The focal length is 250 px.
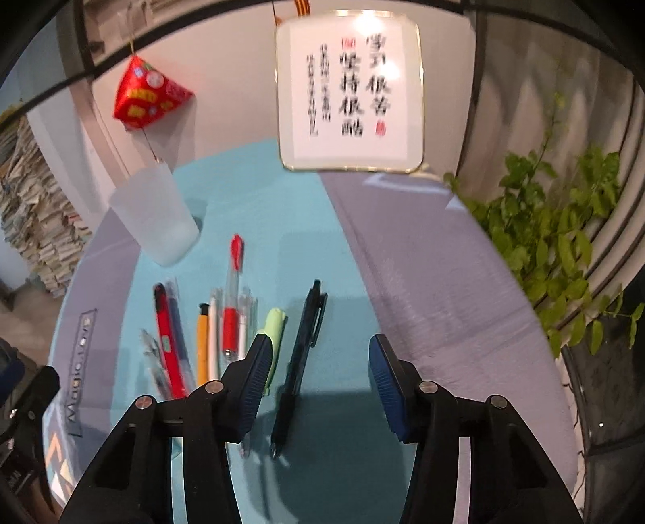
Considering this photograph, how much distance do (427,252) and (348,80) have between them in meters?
0.24

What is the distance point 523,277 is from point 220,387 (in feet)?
1.92

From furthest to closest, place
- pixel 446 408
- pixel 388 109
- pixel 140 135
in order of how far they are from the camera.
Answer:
1. pixel 140 135
2. pixel 388 109
3. pixel 446 408

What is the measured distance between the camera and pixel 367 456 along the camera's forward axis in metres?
0.13

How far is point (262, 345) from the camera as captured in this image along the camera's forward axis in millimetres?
103

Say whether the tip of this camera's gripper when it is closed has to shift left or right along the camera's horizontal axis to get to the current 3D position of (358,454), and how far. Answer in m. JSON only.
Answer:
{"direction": "right", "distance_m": 0.023}

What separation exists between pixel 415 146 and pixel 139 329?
38.3 cm

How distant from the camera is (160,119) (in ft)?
1.49

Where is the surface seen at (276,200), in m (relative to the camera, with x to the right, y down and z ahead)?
(-0.053, -0.089, 0.284)

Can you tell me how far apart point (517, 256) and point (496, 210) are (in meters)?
0.10

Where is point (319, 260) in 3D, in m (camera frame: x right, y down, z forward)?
(-0.001, -0.014, 0.224)

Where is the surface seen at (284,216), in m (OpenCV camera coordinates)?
(-0.040, -0.065, 0.265)

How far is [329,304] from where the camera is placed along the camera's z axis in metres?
0.20

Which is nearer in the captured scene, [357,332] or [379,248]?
[357,332]

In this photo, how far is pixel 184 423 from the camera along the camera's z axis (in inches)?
2.18

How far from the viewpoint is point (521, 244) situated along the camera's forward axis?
0.38m

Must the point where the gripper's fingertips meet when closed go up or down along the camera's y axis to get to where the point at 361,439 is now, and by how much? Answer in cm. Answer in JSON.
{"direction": "down", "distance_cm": 6.9}

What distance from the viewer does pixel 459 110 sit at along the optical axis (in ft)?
1.80

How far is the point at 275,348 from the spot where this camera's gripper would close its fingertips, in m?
0.06

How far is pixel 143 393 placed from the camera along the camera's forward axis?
0.514 ft

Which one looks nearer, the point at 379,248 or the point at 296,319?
the point at 296,319

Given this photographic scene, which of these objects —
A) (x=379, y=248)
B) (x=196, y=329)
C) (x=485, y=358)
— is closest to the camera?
(x=485, y=358)

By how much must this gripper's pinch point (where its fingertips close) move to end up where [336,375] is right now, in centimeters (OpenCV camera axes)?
(1.0, 3.2, 3.3)

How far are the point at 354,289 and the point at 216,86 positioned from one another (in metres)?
0.59

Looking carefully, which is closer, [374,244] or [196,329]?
[196,329]

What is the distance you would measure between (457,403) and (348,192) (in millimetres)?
257

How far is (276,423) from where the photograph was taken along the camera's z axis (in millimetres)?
138
